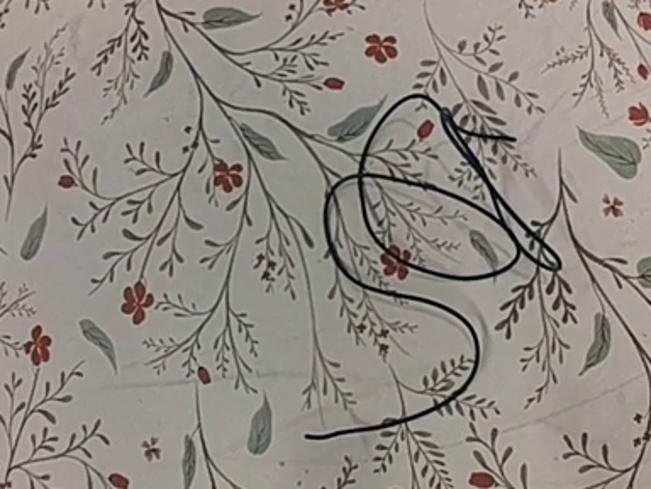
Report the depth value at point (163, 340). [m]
About 0.260 m.

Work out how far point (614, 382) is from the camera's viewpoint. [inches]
Approximately 8.9 in.

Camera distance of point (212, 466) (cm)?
Approximately 24.6 cm.

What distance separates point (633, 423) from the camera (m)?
I'd say 0.220 m.

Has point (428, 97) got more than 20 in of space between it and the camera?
Nope

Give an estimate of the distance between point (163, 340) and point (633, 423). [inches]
About 8.5 in, straight-line.

